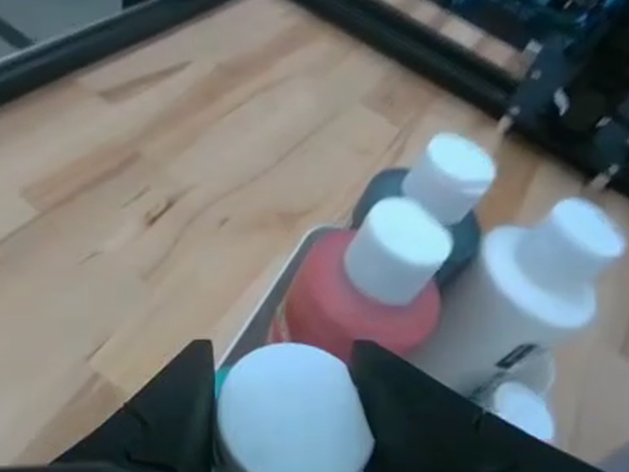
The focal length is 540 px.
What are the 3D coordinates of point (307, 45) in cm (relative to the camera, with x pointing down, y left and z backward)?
(-19.8, 1.0, -57.2)

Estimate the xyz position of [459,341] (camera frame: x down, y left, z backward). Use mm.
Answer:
(44, -58, -226)

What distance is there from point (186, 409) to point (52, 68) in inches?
16.11

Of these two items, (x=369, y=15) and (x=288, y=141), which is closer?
(x=288, y=141)

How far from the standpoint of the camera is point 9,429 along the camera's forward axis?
0.775 feet

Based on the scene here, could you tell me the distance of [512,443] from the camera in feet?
0.22

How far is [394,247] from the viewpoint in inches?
6.41

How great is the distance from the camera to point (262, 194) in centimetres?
40.2

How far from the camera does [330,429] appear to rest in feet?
0.29

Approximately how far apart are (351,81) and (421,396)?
0.50 m

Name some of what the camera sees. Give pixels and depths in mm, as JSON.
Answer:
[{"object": "teal bottle", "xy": [287, 469], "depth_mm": 82}]

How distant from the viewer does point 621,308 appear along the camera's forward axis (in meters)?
0.46

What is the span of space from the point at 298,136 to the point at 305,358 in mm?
384

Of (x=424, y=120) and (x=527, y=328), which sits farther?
(x=424, y=120)

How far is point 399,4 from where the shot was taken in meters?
0.71

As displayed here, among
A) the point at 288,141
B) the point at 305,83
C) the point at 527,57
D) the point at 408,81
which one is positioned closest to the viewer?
the point at 288,141

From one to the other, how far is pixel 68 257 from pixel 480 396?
9.36 inches

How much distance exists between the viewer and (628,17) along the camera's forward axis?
478 mm
